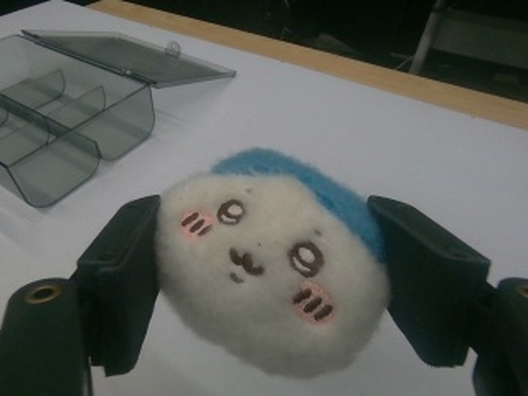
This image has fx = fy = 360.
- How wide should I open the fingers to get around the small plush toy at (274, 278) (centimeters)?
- Approximately 5.6 centimeters
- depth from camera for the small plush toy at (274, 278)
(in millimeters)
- Approximately 71 millimeters
